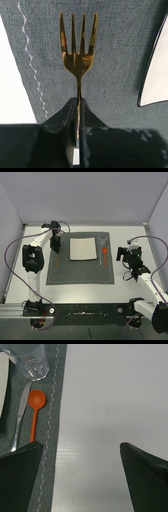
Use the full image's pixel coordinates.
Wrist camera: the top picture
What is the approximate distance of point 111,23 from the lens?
14.2 cm

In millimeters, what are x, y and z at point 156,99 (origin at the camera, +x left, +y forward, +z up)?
(-110, 206, -23)

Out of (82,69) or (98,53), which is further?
(98,53)

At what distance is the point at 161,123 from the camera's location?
0.289m

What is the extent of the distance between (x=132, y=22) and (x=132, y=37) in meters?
0.018

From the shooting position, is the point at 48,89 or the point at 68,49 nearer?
the point at 68,49

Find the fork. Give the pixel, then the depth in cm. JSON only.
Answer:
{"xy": [78, 64], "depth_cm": 11.2}

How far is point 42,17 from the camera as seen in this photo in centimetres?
13.5

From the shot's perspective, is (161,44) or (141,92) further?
(141,92)

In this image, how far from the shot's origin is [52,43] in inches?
6.06

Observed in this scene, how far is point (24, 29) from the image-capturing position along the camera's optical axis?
0.463ft

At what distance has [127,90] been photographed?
21.4 cm

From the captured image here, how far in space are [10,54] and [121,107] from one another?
19.2 centimetres

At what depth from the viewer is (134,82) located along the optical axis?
0.667 feet

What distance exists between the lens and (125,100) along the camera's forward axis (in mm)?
229

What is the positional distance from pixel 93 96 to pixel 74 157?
12.9cm

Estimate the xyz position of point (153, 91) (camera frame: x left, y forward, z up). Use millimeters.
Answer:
(-101, 198, -11)

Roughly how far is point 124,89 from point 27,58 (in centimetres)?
14.6
